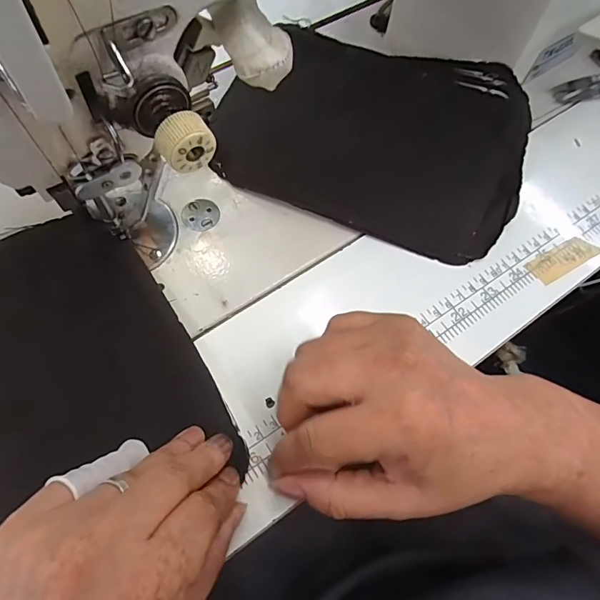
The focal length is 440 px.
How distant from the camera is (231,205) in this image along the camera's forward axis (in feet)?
0.977

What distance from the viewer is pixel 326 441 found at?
0.622 ft

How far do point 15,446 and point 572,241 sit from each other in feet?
1.161

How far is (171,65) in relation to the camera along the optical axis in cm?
16.4

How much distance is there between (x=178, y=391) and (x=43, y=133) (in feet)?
0.456

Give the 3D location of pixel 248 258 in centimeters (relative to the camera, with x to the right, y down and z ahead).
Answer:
(-3.3, -2.7, 28.4)

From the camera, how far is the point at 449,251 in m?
0.287

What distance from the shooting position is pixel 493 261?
0.288 m

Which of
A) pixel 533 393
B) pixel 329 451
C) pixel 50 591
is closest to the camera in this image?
pixel 50 591

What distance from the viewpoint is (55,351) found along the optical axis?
248mm

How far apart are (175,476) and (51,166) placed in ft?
0.452

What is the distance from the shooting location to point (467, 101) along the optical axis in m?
0.309

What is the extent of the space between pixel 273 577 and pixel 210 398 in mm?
186

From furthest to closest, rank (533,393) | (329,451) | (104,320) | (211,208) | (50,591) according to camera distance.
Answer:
(211,208), (104,320), (533,393), (329,451), (50,591)

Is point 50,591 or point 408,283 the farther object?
point 408,283

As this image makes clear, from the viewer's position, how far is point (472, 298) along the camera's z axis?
278 mm

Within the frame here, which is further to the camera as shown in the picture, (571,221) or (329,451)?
(571,221)

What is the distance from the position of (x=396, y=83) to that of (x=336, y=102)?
45 millimetres

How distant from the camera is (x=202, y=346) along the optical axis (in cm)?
25.6

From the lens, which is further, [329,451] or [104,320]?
[104,320]

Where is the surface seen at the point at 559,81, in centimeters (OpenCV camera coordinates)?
(20.8, -17.4, 35.6)

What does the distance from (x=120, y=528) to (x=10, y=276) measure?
17.9cm

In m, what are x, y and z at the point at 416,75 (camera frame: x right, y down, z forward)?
(0.084, -0.162, 0.321)
